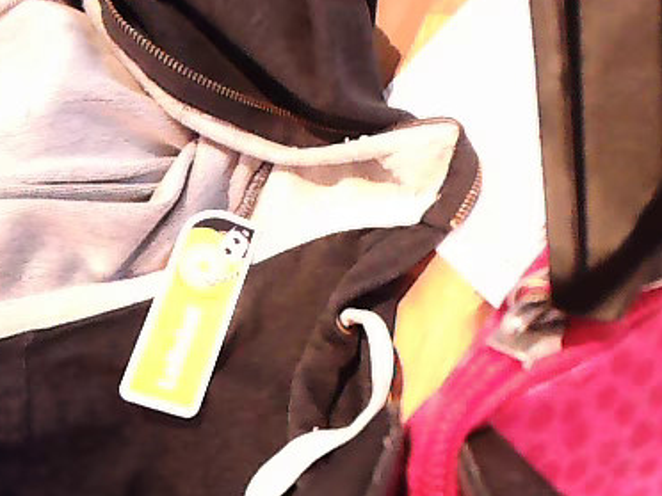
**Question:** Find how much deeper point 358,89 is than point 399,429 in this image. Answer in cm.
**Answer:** 27.6

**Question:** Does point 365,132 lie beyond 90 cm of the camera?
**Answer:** no

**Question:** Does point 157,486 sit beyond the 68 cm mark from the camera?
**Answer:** no

